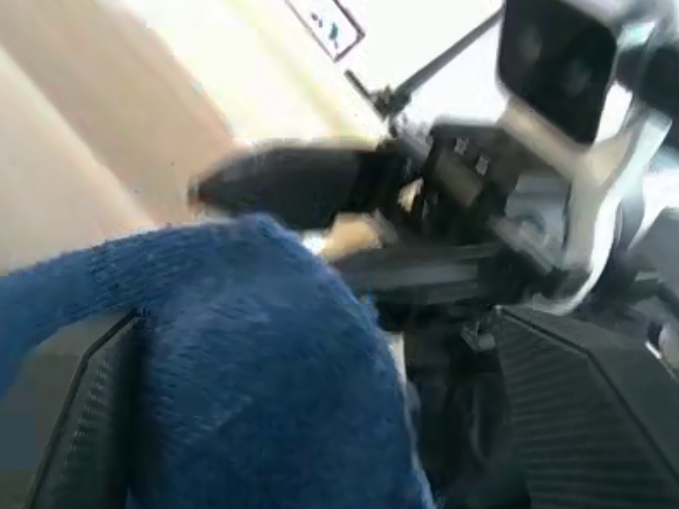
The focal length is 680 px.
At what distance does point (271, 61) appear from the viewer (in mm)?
532

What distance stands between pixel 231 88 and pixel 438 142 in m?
0.315

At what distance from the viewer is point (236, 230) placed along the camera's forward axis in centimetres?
10.2

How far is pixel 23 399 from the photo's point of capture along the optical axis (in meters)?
0.069

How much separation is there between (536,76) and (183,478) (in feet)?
0.473

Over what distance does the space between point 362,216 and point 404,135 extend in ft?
0.095

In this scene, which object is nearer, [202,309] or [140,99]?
[202,309]

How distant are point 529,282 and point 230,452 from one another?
12.7 cm

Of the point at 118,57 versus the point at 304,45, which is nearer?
the point at 118,57

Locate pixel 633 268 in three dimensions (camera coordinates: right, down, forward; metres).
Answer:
(0.097, 0.005, 0.239)

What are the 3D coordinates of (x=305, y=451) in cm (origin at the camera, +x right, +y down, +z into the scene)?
(-0.4, 2.6, 8.8)

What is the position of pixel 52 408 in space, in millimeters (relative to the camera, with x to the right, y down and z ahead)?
(-30, 16, 68)

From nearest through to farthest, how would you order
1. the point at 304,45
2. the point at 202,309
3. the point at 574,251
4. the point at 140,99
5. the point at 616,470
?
the point at 616,470
the point at 202,309
the point at 574,251
the point at 140,99
the point at 304,45

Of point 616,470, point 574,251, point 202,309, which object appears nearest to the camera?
point 616,470

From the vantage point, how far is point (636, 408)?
0.072 meters

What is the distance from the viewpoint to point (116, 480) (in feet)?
0.271

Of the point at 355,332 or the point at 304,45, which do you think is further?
the point at 304,45

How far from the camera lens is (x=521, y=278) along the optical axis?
7.62 inches

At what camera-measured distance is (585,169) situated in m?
0.194

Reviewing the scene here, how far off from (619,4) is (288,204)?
9.5 centimetres

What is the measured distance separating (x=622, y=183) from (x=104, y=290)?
147 mm

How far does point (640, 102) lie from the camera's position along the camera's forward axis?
0.566 feet

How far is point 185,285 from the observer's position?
0.329 feet
